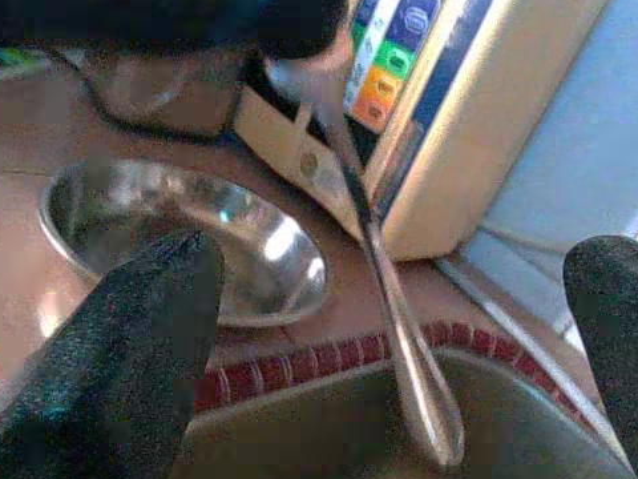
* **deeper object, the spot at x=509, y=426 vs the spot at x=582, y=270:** the spot at x=509, y=426
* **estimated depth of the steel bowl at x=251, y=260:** 35.1 cm
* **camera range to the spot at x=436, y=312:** 39.4 cm
